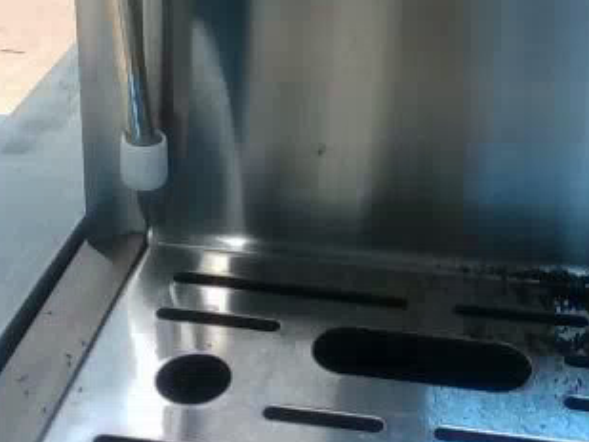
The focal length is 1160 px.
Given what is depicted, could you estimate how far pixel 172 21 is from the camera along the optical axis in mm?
310

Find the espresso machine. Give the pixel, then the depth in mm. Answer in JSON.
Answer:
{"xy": [494, 67], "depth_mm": 300}

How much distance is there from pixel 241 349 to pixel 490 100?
93mm

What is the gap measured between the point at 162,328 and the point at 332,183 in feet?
0.20

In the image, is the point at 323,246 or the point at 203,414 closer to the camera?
the point at 203,414

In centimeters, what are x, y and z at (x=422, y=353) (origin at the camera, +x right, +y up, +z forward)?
(3.4, -3.5, 30.7)

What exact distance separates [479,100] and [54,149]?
0.16 metres

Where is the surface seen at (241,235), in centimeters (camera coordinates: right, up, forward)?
(-1.6, -0.4, 34.4)

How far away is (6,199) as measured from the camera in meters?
0.38

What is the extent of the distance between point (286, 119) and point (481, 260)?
6.9cm

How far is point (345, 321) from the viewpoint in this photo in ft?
1.03

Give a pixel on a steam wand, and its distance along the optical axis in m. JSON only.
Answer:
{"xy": [136, 67], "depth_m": 0.311}

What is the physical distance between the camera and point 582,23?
0.29m

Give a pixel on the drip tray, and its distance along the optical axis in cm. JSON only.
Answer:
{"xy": [119, 319], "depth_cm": 31.8}

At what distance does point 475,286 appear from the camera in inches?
12.84

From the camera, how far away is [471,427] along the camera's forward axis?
281 millimetres

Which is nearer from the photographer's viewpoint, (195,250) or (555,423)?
(555,423)

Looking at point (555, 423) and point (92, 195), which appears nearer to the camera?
point (555, 423)

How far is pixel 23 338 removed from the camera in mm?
327

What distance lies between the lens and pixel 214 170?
0.34 metres
